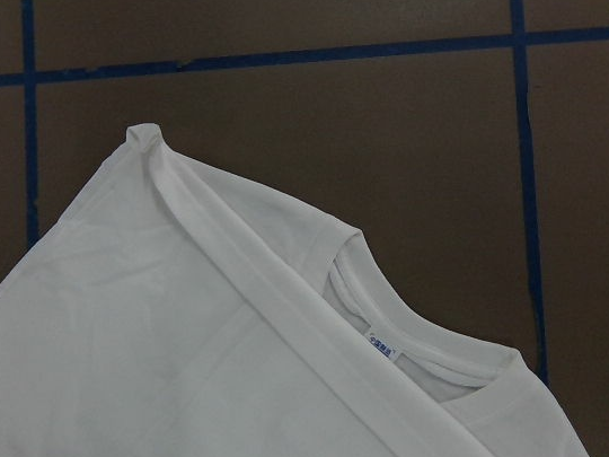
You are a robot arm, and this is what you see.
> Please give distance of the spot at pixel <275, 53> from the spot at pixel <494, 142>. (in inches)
7.2 in
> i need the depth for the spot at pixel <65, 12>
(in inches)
16.8 in
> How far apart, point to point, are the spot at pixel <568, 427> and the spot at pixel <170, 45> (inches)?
16.5 in
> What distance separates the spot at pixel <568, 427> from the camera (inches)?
14.9 in
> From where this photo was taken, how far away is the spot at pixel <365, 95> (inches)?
16.1 in
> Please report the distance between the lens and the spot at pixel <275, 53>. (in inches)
16.3 in
